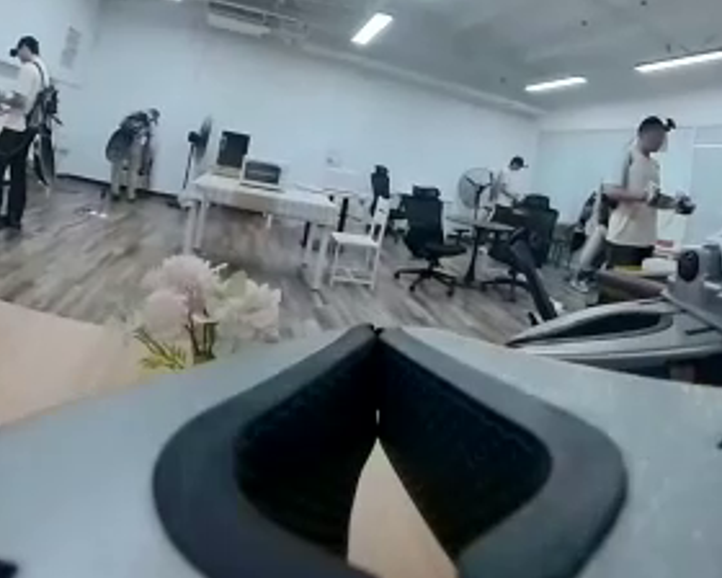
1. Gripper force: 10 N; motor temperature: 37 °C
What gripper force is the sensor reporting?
The gripper force is reported as 10 N.
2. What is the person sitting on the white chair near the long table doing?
Nobody is sitting on the white chair; it is empty.
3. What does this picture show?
A wide, tilted view past a dark gripper shows a bright room with a wood-look floor, desks, office chairs, pale flowers and several people standing in the background.
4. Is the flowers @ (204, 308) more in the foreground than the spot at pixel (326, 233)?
yep
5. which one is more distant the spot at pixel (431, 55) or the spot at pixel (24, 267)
The more distant is the spot at pixel (431, 55).
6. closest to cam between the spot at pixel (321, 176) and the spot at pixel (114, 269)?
The spot at pixel (114, 269), I think.
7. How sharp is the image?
Somewhat blurry and soft
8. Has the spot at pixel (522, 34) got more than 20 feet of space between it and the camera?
nope
